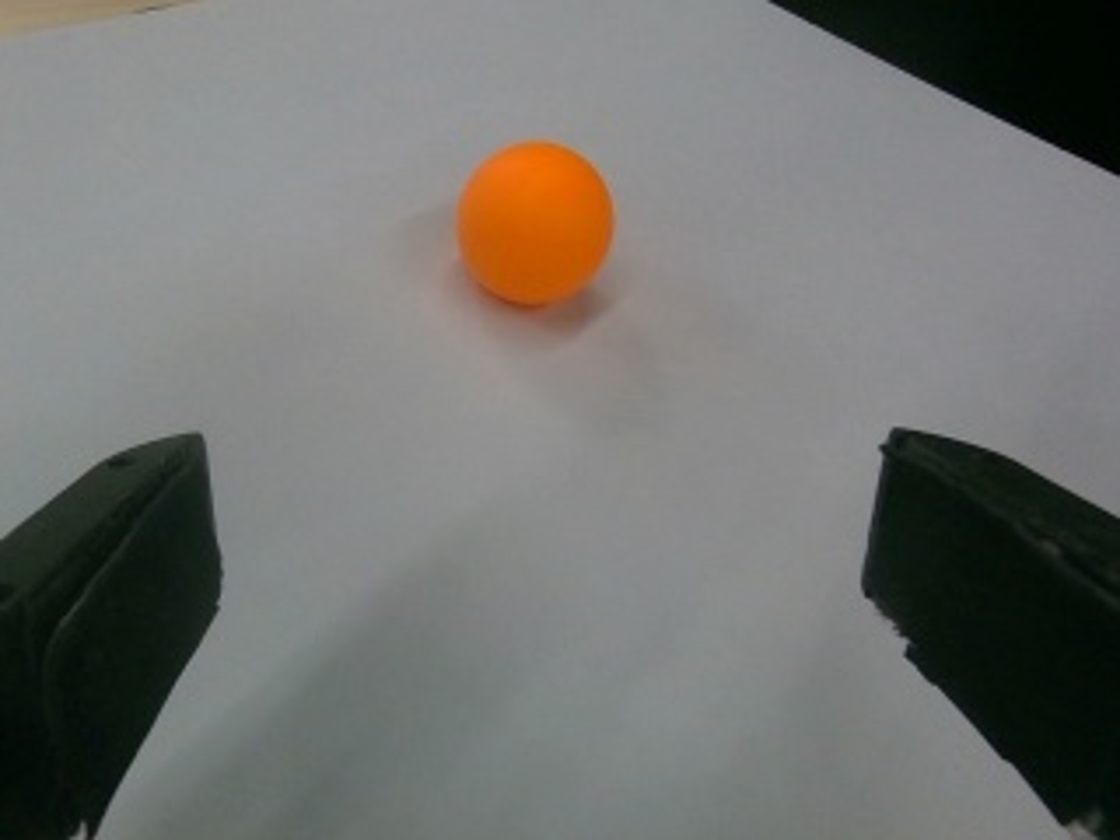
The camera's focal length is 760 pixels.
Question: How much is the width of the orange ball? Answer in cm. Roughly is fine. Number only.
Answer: 4

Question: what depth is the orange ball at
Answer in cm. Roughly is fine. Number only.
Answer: 18

